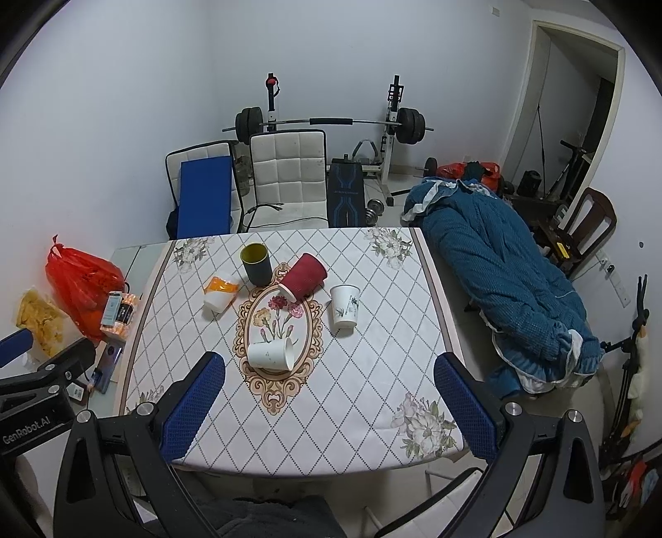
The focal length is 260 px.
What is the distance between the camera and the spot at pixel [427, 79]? Roughly 162.3 centimeters from the viewpoint.
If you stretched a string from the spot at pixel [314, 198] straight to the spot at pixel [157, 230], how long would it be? About 91.2 centimeters apart.
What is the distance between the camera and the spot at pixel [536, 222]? 153.7 centimeters.
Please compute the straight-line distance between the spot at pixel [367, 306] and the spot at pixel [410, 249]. It comes to 26.5 centimeters.
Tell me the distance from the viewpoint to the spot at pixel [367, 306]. Its depth is about 65.4 centimeters.
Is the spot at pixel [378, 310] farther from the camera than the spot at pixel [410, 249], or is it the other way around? the spot at pixel [410, 249]
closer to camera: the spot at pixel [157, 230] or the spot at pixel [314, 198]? the spot at pixel [157, 230]
